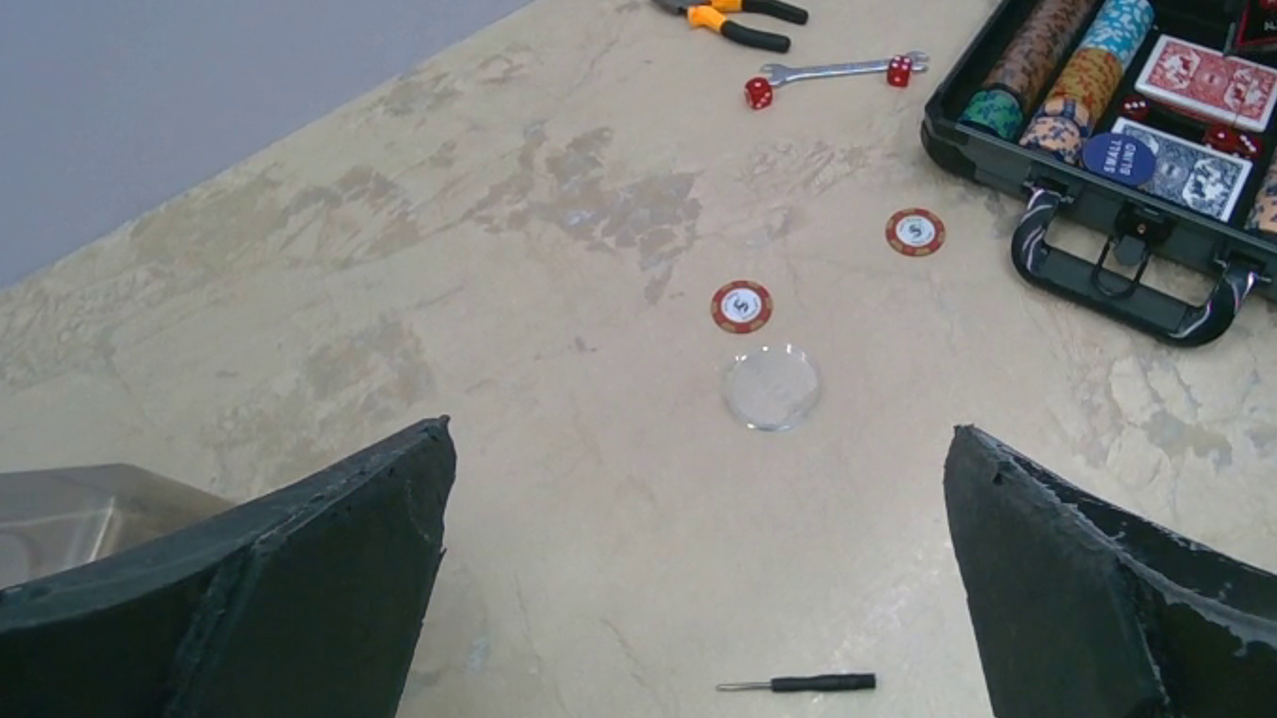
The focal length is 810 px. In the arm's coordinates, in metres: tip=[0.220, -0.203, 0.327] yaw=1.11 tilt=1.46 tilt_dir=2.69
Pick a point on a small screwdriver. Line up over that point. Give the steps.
Small screwdriver: at (856, 679)
Spot straight below the gripper: (786, 716)
Gap right in the picture ~ 0.036 m
Gap up in the picture ~ 0.016 m
Picture right, in the arm's axes = (cos(yaw), sin(yaw)) = (cos(1.11), sin(1.11)) = (0.445, 0.896)
Picture up, in the arm's axes = (-sin(yaw), cos(yaw)) = (-0.896, 0.445)
Move = gap right * picture right + gap up * picture up = 0.036 * (0.445, 0.896) + 0.016 * (-0.896, 0.445) = (0.002, 0.039) m
Target = tip + move = (0.220, -0.203) + (0.002, 0.039) = (0.222, -0.164) m
Distance to move = sqrt(0.002**2 + 0.039**2) = 0.039 m
Lined up already (within 0.02 m)? 0.039 >= 0.02, so no
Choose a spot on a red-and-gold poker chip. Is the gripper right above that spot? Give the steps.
Red-and-gold poker chip: at (744, 306)
Spot straight below the gripper: (786, 716)
Gap right in the picture ~ -0.019 m
Gap up in the picture ~ 0.243 m
Picture right, in the arm's axes = (cos(yaw), sin(yaw)) = (cos(1.11), sin(1.11)) = (0.445, 0.896)
Picture up, in the arm's axes = (-sin(yaw), cos(yaw)) = (-0.896, 0.445)
Move = gap right * picture right + gap up * picture up = -0.019 * (0.445, 0.896) + 0.243 * (-0.896, 0.445) = (-0.226, 0.091) m
Target = tip + move = (0.220, -0.203) + (-0.226, 0.091) = (-0.006, -0.112) m
Distance to move = sqrt((-0.226)**2 + 0.091**2) = 0.244 m
Lined up (within 0.02 m)? 0.244 >= 0.02, so no
